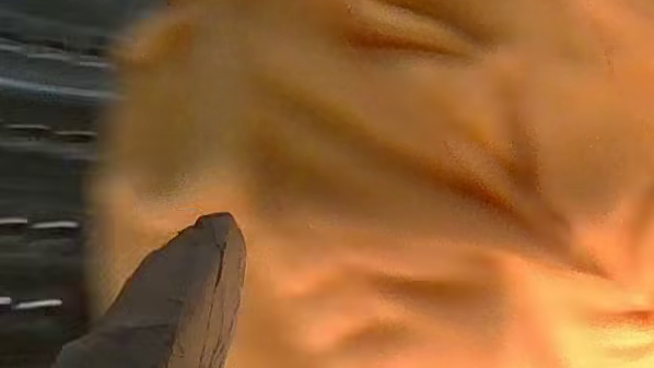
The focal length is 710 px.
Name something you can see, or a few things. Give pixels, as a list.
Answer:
- yellow-orange garment [513,319]

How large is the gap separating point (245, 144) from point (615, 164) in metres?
0.075

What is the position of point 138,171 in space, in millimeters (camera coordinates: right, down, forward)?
(-41, -2, 170)

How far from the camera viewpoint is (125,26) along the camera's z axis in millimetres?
194

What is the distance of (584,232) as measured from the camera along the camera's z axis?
0.444 feet

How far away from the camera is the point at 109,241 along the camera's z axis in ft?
0.564

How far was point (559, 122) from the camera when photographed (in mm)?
130

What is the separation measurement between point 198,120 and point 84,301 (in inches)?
2.16

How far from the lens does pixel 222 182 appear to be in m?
0.153

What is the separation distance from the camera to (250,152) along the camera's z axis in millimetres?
151

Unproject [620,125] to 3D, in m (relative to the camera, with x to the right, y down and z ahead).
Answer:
(0.057, -0.012, 0.130)

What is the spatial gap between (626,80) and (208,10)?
0.091 m

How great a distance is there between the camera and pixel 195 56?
0.167 metres

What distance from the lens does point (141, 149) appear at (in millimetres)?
172
